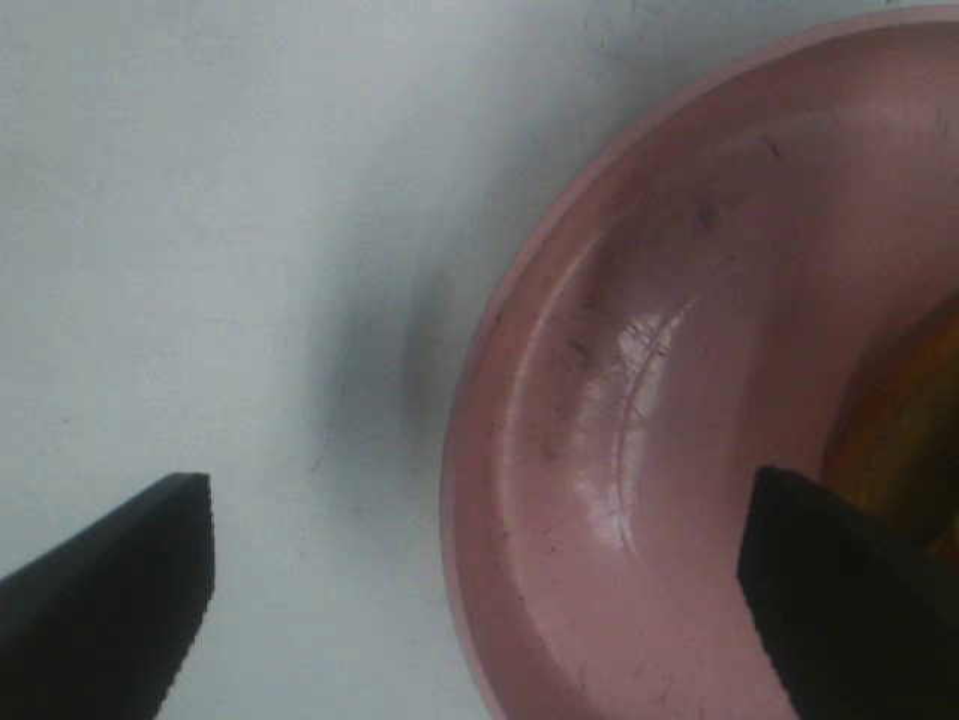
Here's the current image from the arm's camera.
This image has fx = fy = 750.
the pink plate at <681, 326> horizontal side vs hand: right
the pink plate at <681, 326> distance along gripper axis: 5.9cm
